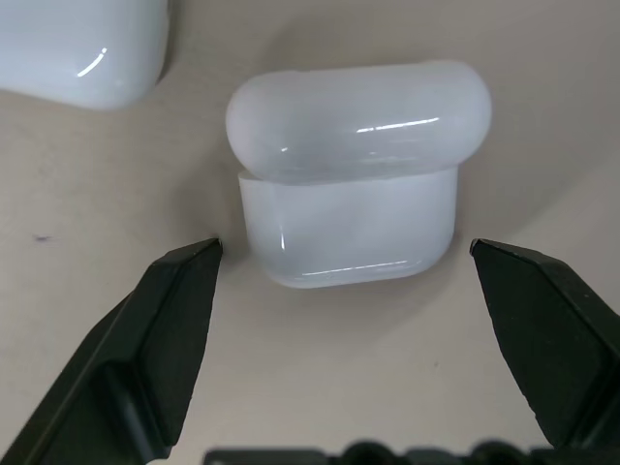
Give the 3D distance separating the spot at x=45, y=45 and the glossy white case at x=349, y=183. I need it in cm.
5.9
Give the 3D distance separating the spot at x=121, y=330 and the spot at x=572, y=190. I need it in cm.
11.3
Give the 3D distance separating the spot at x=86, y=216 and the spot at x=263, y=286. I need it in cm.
4.6
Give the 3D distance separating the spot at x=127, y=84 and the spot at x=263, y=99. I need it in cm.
2.5
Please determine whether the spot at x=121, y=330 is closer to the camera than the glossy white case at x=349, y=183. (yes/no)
Yes
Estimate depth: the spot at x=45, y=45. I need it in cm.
6.2
